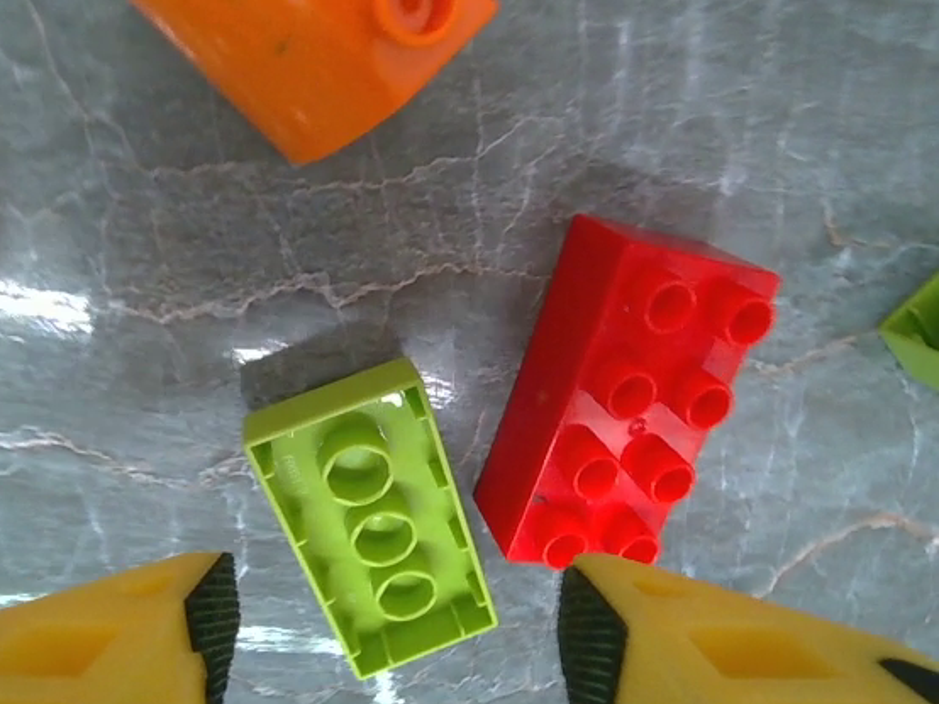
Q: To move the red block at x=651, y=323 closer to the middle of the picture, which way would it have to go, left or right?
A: left
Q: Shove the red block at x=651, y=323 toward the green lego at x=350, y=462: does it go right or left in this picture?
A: left
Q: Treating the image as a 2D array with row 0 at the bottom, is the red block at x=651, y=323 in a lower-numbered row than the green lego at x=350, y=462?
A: no
